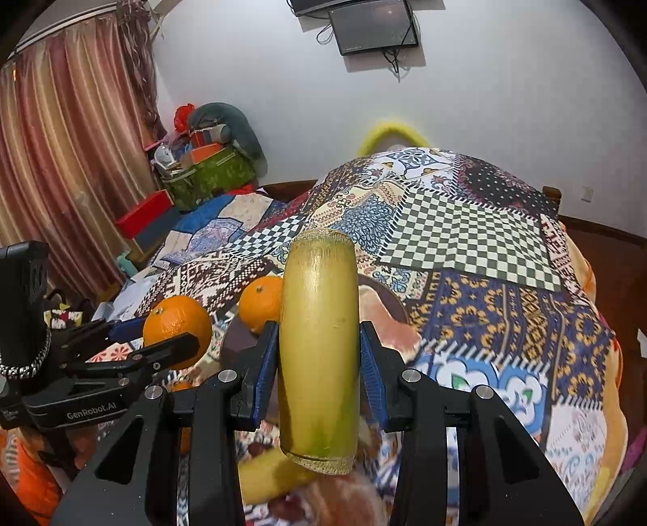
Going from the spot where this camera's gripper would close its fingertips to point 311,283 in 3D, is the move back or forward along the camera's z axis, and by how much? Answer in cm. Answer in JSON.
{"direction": "back", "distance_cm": 2.0}

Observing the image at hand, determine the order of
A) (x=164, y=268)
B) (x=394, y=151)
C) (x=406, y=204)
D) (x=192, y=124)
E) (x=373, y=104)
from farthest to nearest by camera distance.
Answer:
(x=192, y=124) > (x=373, y=104) > (x=164, y=268) > (x=394, y=151) > (x=406, y=204)

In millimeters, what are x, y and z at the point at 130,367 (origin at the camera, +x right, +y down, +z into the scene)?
(-106, 57, 106)

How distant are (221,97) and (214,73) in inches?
8.31

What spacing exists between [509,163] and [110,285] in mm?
2643

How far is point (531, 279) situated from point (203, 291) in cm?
44.6

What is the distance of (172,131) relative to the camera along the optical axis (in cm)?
159.5

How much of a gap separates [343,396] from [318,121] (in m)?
1.508

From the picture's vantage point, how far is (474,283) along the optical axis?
10.06 inches

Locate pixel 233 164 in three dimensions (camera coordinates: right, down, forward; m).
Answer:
(-0.551, -0.698, 1.513)

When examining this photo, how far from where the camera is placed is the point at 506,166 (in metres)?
0.974

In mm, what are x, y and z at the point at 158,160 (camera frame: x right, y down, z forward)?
(-1178, -812, 1469)

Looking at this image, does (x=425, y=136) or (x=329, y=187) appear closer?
(x=329, y=187)

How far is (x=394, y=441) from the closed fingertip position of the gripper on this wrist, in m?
0.116

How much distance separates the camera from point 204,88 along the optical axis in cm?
134.3

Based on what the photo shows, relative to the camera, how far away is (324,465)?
0.263ft

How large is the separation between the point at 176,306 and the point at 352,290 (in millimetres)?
136

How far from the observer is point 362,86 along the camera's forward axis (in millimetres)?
1044

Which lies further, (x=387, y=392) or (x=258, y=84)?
(x=258, y=84)

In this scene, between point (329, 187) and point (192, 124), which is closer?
point (329, 187)

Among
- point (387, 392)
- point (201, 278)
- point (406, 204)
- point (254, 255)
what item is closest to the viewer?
point (387, 392)

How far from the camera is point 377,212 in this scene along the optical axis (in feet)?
1.271

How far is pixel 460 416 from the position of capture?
0.060 metres

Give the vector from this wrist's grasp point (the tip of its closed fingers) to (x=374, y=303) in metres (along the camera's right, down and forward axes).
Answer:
(0.058, -0.001, 0.119)

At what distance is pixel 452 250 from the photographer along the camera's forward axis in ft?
1.007

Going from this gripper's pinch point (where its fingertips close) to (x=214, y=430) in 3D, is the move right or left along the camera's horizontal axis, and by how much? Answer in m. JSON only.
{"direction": "left", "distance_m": 0.028}

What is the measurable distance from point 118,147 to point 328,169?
1521mm
